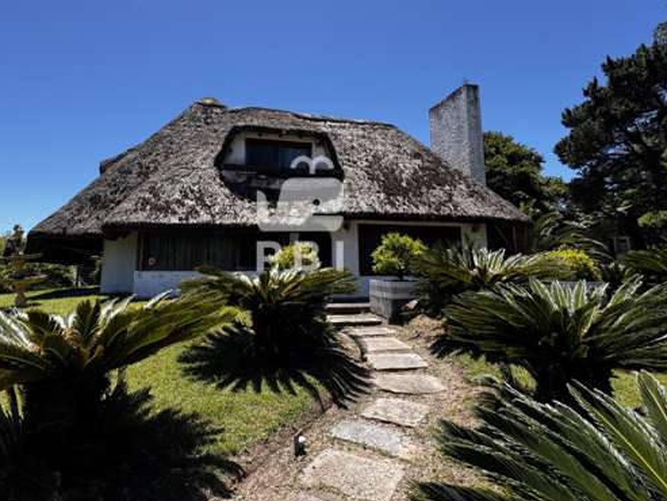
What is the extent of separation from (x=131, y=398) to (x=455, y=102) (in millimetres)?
15539

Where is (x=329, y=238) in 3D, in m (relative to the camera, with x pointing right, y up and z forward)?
(-0.18, 0.43, 12.37)

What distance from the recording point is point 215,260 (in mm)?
11462

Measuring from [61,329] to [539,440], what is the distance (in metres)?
2.93

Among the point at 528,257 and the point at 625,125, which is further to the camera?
the point at 625,125

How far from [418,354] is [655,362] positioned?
3.44 m

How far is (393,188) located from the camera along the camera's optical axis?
518 inches

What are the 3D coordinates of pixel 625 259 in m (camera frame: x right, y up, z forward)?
(6.27, -0.11, 9.20)

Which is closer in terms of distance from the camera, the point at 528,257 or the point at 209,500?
the point at 209,500

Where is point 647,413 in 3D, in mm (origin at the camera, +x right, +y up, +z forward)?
(1268, -648, 1804)

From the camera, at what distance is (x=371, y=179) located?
43.4 feet

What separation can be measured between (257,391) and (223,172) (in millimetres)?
9066

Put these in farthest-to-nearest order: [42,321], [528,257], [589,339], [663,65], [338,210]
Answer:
[663,65] > [338,210] > [528,257] > [589,339] > [42,321]

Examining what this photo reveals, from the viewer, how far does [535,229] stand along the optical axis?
53.1 feet

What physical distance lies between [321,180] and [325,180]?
0.14 m

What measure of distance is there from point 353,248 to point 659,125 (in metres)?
22.4

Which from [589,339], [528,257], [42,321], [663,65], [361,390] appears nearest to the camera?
[42,321]

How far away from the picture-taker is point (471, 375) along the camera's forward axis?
5.50m

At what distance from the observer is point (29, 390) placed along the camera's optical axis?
274cm

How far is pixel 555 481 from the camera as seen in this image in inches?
63.8

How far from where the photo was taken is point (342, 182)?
1289 centimetres

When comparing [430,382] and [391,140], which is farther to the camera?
[391,140]

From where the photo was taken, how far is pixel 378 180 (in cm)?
1328
